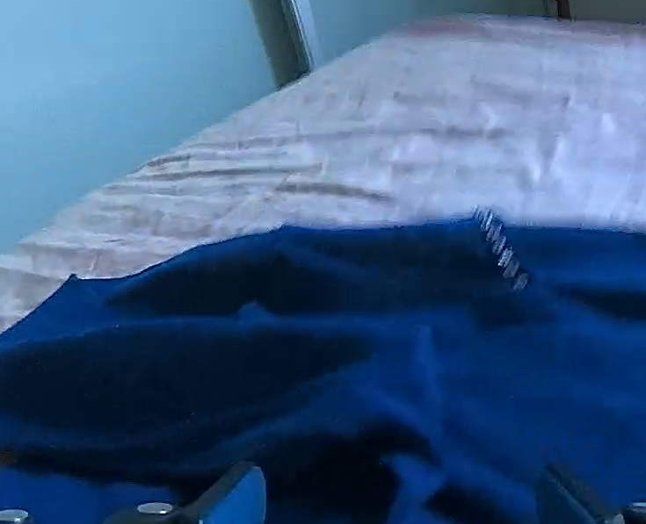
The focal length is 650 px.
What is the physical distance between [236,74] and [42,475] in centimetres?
83.8

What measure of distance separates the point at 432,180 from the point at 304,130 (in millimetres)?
181

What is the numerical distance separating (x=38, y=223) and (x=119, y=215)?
41.2 centimetres

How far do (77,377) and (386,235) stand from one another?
0.514 feet

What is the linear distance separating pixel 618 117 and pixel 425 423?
12.54 inches

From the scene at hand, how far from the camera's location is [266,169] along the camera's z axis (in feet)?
1.635

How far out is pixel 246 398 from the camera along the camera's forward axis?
0.233 m

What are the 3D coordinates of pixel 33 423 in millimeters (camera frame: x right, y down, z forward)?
(-137, 72, 281)

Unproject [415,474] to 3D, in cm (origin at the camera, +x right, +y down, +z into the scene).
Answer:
(2.8, 6.5, 19.2)

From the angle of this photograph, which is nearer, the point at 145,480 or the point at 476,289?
the point at 145,480

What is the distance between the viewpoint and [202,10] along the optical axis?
938mm

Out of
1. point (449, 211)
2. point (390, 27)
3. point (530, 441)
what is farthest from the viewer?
point (390, 27)

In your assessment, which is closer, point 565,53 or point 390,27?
point 565,53

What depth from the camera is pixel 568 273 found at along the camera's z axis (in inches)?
10.53

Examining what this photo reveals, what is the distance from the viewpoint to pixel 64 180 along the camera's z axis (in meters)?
0.864

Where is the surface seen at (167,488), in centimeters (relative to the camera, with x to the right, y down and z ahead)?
(-5.9, 8.3, 23.0)

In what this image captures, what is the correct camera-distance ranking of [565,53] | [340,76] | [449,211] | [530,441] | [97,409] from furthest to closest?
[340,76] → [565,53] → [449,211] → [97,409] → [530,441]

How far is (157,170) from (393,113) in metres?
0.212

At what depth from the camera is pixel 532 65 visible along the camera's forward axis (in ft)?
1.840

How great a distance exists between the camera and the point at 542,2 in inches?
57.44

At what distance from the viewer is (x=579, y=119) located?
432mm

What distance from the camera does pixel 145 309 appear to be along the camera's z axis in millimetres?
358

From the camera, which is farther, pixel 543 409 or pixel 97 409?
pixel 97 409
